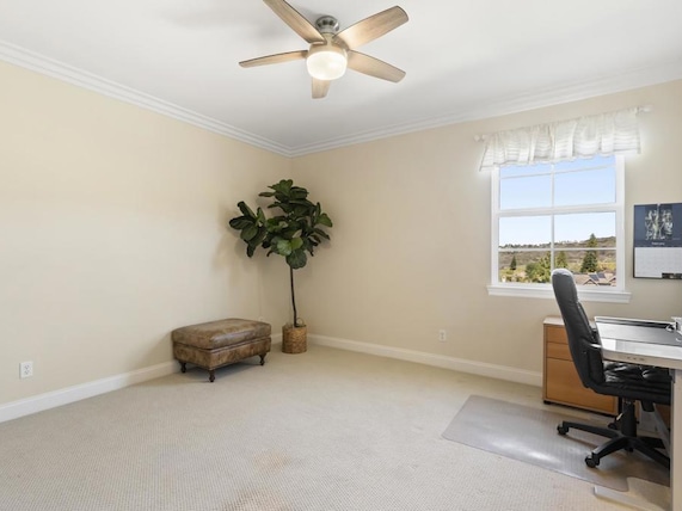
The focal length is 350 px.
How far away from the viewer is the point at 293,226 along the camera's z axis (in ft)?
14.0

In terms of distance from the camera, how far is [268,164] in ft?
15.5

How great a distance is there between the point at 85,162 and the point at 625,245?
4.60 meters

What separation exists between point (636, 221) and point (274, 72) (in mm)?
3193

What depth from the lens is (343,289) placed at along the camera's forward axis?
459cm

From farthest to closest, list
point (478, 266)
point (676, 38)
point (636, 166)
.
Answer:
1. point (478, 266)
2. point (636, 166)
3. point (676, 38)

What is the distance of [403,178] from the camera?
4.11 metres

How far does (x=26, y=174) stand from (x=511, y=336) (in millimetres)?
4372

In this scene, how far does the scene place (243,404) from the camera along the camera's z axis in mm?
2867

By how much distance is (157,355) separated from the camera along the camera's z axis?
11.4ft

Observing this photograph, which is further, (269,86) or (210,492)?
(269,86)

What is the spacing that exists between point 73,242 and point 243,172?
204 centimetres

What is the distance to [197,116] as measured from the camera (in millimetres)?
3769

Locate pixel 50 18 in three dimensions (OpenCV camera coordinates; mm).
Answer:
(-1865, -1522, 2197)

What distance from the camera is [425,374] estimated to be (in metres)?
3.62

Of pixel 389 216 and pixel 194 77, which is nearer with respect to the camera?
pixel 194 77

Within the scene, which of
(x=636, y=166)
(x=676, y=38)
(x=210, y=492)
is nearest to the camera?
(x=210, y=492)

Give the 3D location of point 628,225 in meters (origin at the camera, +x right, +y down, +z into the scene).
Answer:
(2.36, -0.25, 2.97)

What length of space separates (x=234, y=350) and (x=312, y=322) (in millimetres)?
1516

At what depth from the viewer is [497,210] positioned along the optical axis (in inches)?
141

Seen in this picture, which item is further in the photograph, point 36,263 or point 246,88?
point 246,88

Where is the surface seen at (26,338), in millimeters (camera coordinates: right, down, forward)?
(-2409, 635, 2617)

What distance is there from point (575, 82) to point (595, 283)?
174cm
